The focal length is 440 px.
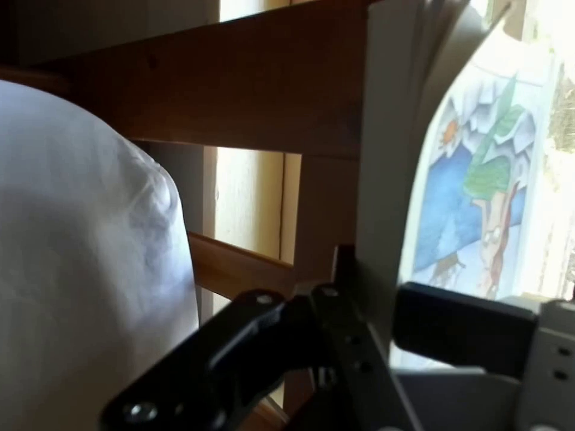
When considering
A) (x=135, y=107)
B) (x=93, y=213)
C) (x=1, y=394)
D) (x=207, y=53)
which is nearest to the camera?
(x=1, y=394)

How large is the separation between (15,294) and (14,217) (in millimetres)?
33

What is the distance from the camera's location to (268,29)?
0.236 meters

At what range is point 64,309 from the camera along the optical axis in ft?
0.665

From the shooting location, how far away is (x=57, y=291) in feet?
0.657

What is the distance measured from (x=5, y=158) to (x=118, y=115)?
183mm

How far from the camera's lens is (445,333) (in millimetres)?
100

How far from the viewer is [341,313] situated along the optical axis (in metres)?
0.112

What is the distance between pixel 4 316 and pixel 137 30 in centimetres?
39.1

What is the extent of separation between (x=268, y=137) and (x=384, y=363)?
175 millimetres

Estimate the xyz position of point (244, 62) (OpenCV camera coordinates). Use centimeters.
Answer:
(-2.4, -8.8, 25.2)

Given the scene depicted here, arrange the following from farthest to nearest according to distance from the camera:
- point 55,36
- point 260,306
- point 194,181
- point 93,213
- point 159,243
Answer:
1. point 55,36
2. point 194,181
3. point 159,243
4. point 93,213
5. point 260,306

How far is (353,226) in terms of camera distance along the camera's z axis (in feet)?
0.701

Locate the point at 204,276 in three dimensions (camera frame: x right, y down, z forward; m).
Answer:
(-0.060, 0.044, 0.319)

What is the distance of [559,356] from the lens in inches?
3.61

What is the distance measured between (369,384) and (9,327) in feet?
0.551

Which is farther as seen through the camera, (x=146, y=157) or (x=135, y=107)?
(x=135, y=107)

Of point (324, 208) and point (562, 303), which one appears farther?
point (324, 208)

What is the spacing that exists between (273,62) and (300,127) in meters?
0.040

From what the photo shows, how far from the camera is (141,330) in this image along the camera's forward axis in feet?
0.782

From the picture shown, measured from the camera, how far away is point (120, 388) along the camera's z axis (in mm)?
230

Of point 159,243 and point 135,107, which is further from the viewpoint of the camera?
point 135,107

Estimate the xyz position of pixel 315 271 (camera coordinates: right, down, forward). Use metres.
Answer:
(0.015, 0.030, 0.238)
